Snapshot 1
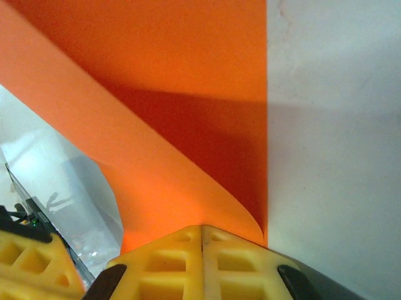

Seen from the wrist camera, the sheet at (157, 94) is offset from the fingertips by 14 millimetres to the left.
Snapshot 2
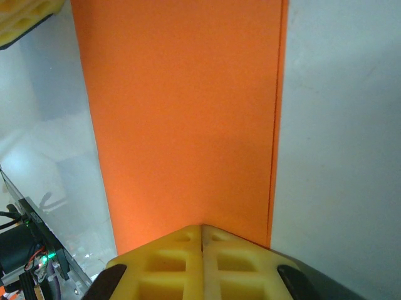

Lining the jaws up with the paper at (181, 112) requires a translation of 7 millimetres to the left and 47 millimetres up.
